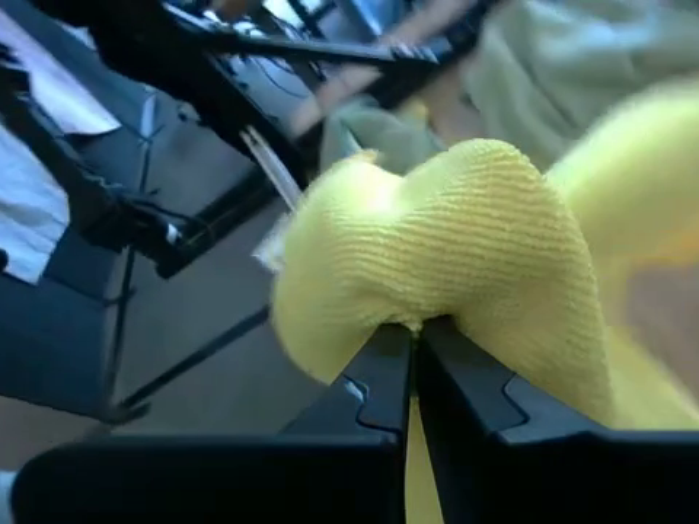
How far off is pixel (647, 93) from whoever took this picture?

40.0 cm

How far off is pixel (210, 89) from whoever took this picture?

57.2 cm

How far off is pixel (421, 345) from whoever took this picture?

9.1 cm

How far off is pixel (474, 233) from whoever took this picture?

9.7 cm

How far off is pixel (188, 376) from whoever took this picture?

217.5 cm

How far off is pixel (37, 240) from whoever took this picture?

267.2 cm

